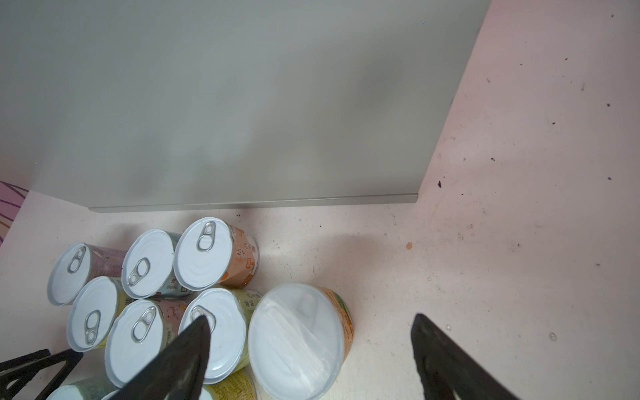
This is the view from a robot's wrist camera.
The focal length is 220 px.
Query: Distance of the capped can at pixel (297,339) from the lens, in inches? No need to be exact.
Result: I'd estimate 7 in.
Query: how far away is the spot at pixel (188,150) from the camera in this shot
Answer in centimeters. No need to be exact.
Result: The camera is 20 cm from the spot at pixel (188,150).
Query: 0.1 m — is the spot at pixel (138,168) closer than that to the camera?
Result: no
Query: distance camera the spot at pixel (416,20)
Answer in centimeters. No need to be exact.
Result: Maybe 9 cm.
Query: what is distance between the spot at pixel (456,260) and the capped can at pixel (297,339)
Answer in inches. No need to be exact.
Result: It comes to 7 in.
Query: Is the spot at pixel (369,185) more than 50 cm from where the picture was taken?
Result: no
